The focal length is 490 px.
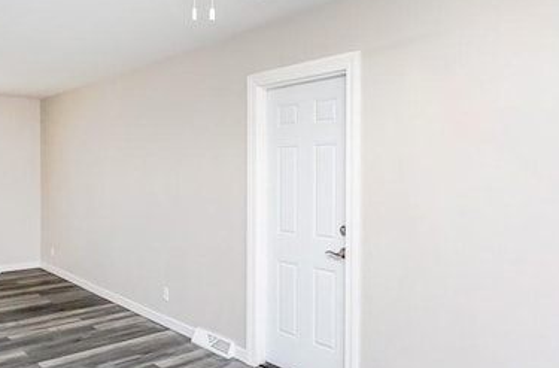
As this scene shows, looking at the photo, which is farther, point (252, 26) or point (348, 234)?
point (252, 26)

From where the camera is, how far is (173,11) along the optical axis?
10.5 ft

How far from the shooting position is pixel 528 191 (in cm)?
224

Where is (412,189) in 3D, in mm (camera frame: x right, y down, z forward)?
(719, 35, 2662)

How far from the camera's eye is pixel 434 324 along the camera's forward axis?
256 cm

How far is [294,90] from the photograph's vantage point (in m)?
3.41

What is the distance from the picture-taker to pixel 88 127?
19.1ft

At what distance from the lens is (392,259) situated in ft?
9.00

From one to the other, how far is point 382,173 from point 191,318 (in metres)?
2.31

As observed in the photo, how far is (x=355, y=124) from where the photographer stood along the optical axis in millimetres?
2902

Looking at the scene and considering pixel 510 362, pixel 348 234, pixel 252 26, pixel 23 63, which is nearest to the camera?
pixel 510 362

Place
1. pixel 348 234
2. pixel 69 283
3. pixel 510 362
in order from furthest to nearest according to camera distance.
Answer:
pixel 69 283 → pixel 348 234 → pixel 510 362

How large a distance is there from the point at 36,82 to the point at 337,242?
14.4 ft

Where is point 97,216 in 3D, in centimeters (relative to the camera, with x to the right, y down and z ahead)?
(-214, 39, 563)

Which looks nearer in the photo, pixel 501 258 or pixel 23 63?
pixel 501 258

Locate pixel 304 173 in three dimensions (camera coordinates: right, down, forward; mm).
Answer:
(172, -69, 3358)

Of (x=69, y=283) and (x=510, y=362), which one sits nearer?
(x=510, y=362)

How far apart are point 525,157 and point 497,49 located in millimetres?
532

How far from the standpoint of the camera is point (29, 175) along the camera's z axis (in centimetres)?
690

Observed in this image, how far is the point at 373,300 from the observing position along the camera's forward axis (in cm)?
283

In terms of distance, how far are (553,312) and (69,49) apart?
4032mm

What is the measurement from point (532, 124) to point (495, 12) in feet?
1.88

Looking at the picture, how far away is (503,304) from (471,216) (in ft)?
1.44
